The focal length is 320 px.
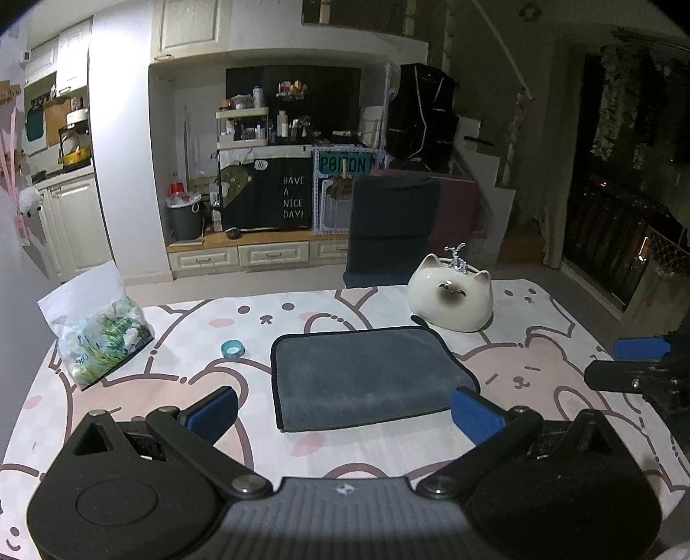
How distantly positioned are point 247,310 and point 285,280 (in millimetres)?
1536

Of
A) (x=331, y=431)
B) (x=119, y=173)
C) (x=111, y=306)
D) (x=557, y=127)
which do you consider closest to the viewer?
(x=331, y=431)

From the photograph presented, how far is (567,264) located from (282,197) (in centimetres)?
263.8

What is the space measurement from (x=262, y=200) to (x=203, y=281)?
0.686 m

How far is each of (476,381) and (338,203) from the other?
1.822m

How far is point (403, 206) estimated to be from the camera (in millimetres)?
1295

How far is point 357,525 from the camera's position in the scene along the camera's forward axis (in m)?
0.045

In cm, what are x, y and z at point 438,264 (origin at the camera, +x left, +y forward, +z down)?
(-17.8, 60.3, -3.1)

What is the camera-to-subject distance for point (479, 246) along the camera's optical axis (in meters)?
2.525

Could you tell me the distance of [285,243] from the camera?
2164mm

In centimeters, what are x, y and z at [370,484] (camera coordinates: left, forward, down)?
(-0.5, 5.7, 4.2)

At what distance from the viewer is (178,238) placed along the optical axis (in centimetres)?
204.0

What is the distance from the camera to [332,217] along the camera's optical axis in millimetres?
2171

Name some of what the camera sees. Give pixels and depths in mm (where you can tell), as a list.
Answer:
- pink bear-print cloth [540,379]: 489 mm
- small blue tape ring [233,348]
- grey towel [367,375]: 475 mm
- white ceramic cat [451,299]: 573 mm
- dark chair [391,228]: 1338 mm

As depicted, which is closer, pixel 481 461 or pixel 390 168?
pixel 481 461

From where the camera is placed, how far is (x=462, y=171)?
214.3cm

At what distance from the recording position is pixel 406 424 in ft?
1.356

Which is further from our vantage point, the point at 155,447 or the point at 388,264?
the point at 388,264
